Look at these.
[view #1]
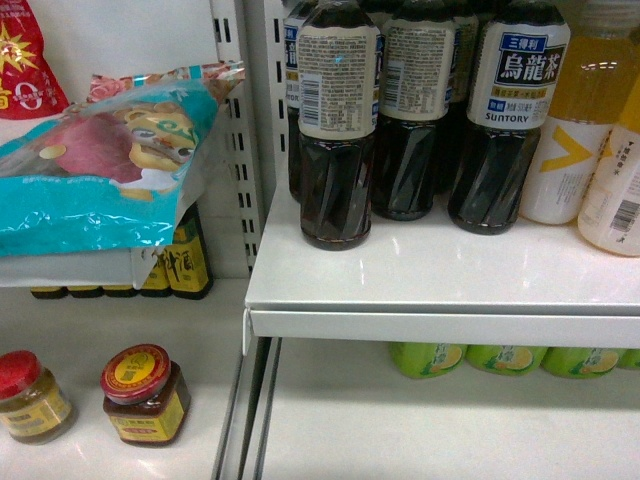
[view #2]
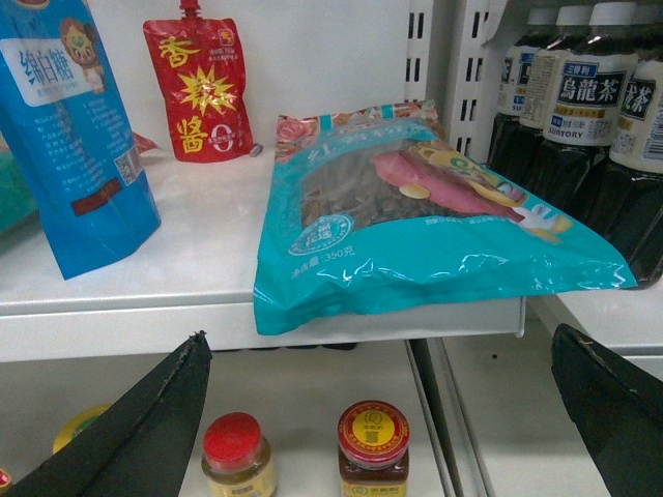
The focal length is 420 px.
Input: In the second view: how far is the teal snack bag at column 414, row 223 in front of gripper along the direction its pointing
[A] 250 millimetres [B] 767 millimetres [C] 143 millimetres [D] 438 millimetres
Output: C
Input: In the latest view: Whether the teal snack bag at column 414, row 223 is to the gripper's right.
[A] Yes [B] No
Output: A
